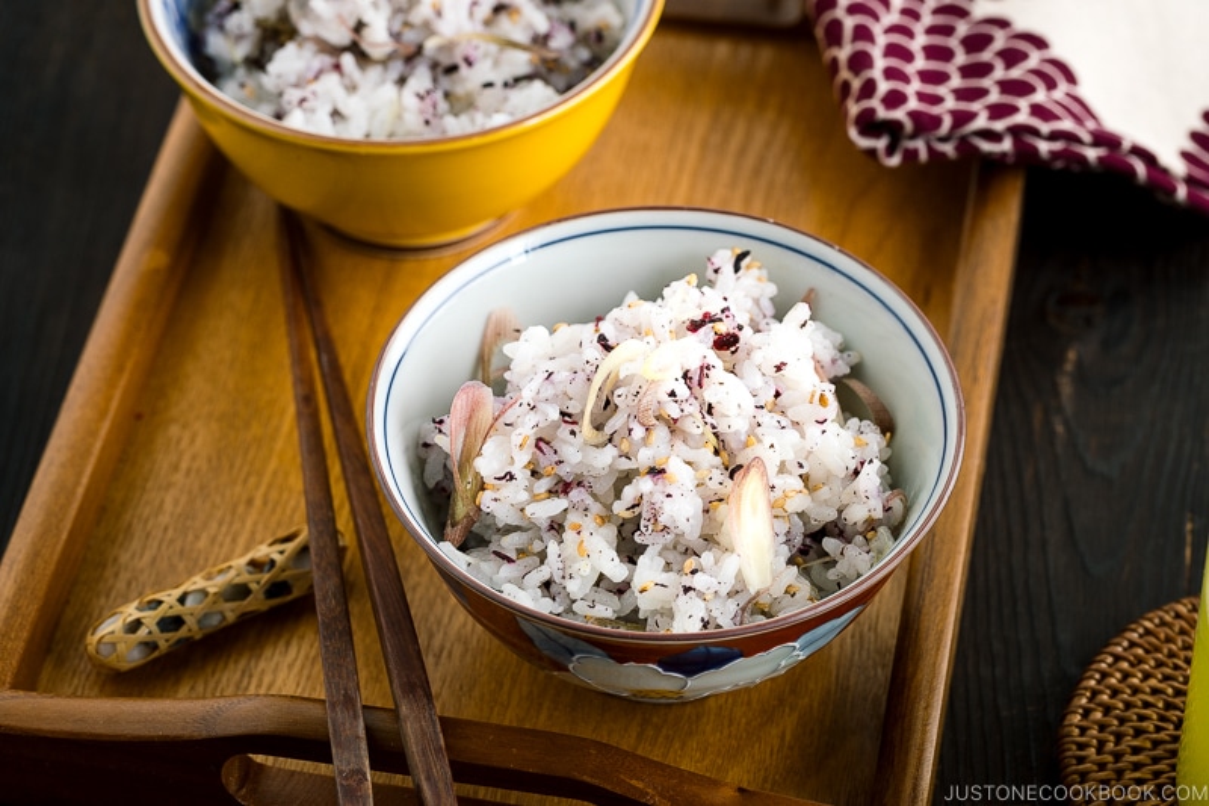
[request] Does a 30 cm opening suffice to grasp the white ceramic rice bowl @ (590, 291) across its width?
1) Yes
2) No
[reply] 1)
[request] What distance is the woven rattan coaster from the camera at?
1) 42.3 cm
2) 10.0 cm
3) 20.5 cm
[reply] 1)
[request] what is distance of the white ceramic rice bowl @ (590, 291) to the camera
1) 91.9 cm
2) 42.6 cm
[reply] 2)
